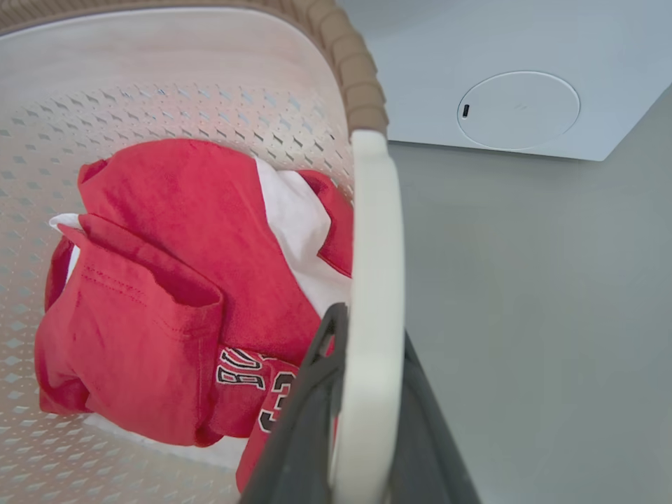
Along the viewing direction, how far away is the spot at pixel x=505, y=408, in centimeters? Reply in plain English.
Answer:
The spot at pixel x=505, y=408 lies at roughly 19.9 cm from the camera.
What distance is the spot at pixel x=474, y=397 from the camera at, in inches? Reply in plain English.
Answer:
The camera sees the spot at pixel x=474, y=397 at a depth of 8.1 in.
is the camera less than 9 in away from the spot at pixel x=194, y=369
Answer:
yes
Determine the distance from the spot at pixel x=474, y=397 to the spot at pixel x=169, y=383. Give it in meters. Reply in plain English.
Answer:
Going straight from the spot at pixel x=474, y=397 to the spot at pixel x=169, y=383 covers 0.174 m.
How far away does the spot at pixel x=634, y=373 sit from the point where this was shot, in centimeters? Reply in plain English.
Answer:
The estimated depth of the spot at pixel x=634, y=373 from the camera is 17.8 cm.
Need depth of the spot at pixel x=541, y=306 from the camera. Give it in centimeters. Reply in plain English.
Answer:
Seen from the camera, the spot at pixel x=541, y=306 lies at a depth of 20.2 cm.
